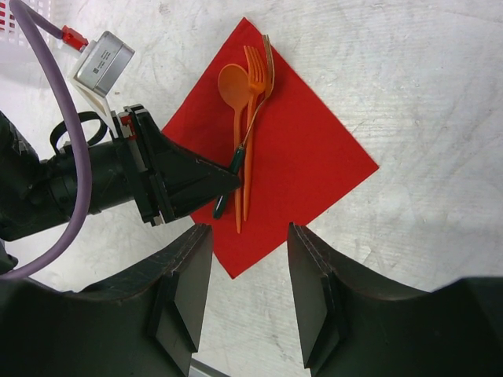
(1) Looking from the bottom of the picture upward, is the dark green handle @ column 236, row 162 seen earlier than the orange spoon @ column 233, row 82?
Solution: yes
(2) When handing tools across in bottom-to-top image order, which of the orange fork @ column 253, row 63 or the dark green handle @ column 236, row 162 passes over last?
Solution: the orange fork
